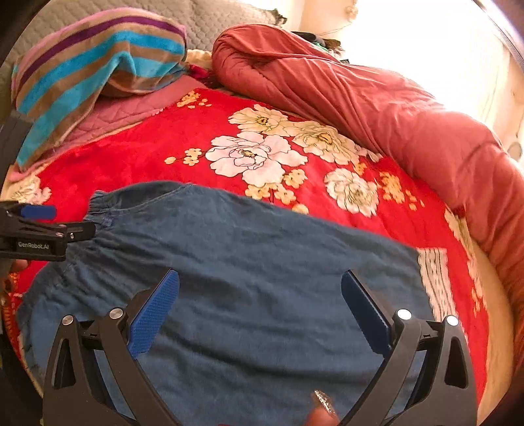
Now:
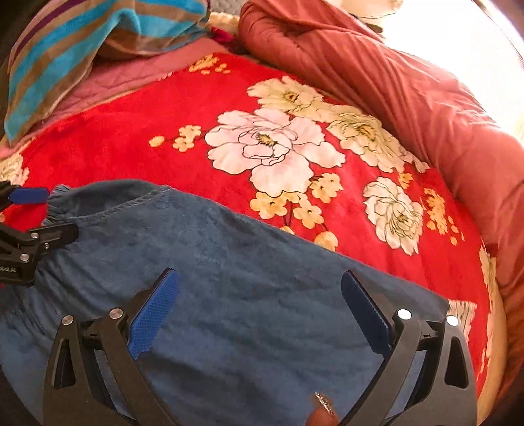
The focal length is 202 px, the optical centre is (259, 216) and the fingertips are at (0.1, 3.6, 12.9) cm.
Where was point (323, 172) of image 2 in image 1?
[291, 169]
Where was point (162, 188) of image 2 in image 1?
[187, 184]
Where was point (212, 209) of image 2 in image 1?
[223, 193]
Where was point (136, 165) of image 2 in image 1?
[157, 177]
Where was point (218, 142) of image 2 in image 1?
[215, 158]
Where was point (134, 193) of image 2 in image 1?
[165, 189]
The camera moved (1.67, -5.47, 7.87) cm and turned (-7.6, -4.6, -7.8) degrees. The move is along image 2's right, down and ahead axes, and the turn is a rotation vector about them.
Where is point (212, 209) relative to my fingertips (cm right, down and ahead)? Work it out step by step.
In image 1: (223, 193)
Lens distortion: small
Without the rotation = (223, 193) rotated by (7.6, 4.6, 7.8) degrees = (244, 162)
Shift in y = 162 - 209 = -47 px
Pixels from centre = 162 - 216 = -54 px
Depth = (focal length * move down - pixels from centre * move ahead) / shift = (202 * (-5.47) - (-54) * 7.87) / (-47) = (-1104.94 - (-424.98)) / (-47) = -679.96 / (-47) = 14.5 cm
Right of the camera = (x - centre x) * depth / focal length = (212 - 259) * 14.5 / 202 = -3.4 cm
Down from the camera = (y - centre y) * depth / focal length = (209 - 216) * 14.5 / 202 = -0.5 cm
From the fingertips = (right, down, depth) - fingertips = (-3.4, -0.5, 14.5) - (0.1, 3.6, 12.9) = (-3.5, -4.1, 1.6) cm
Would closing now pinch that exact spot? no
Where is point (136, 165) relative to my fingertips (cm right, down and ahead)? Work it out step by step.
In image 1: (157, 177)
Lens distortion: too large to triangulate
Estimated depth ≈ 17.6 cm
Right of the camera ≈ -12.8 cm
Down from the camera ≈ -5.2 cm
From the fingertips = (right, down, depth) - fingertips = (-12.8, -5.2, 17.6) - (0.1, 3.6, 12.9) = (-12.9, -8.8, 4.7) cm
Would closing now pinch that exact spot? no
